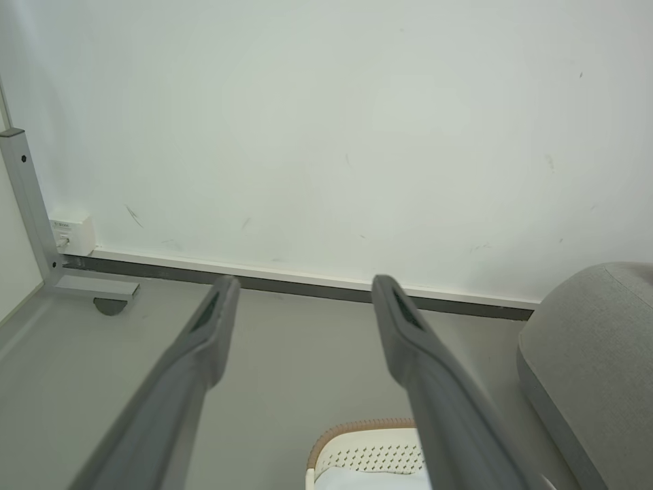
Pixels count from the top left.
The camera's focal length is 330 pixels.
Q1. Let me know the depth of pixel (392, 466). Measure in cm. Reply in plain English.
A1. The estimated depth of pixel (392, 466) from the camera is 49.1 centimeters.

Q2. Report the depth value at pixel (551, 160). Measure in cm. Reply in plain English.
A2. Pixel (551, 160) is at a depth of 75.0 centimeters.

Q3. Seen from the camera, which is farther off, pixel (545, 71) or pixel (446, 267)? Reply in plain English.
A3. Measured from the camera, the farther of pixel (545, 71) and pixel (446, 267) is pixel (446, 267).

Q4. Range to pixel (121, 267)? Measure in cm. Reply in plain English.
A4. In camera coordinates, pixel (121, 267) has a depth of 79.9 centimeters.

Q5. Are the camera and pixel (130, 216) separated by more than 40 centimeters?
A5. yep

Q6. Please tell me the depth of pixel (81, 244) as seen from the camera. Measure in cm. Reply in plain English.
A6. The scene depth at pixel (81, 244) is 73.1 centimeters.

